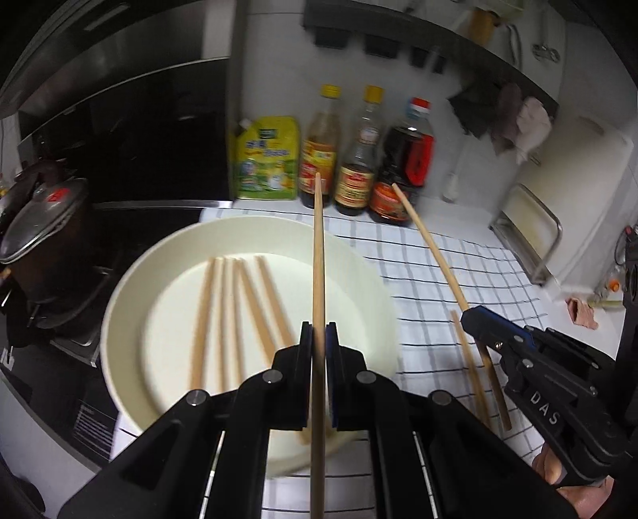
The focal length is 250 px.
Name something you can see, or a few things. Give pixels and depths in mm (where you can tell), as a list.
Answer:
- pink scrap (582, 313)
- wooden chopstick (318, 256): 160 mm
- cream bowl (120, 296): 191 mm
- checked cloth (459, 272)
- lidded pot (40, 224)
- white board (562, 214)

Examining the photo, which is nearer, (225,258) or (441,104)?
(225,258)

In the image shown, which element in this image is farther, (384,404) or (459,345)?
(459,345)

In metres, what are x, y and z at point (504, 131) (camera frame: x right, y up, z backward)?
(0.351, 0.257, -0.305)

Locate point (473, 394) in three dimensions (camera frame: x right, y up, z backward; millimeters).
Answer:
(199, -161, -234)

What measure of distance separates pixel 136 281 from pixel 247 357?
0.152m

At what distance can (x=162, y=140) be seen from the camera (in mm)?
355

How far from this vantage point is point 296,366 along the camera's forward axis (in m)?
0.087

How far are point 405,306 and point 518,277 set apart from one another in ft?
1.033

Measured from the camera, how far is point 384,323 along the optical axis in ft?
0.752

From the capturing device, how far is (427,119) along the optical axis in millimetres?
343

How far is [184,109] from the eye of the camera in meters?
0.318

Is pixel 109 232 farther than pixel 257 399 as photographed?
Yes

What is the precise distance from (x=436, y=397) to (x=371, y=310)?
0.196 meters

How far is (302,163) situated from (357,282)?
0.893 feet

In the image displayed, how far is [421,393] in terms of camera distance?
0.781 feet

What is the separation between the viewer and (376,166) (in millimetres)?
422

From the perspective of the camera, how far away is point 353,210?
0.468 meters
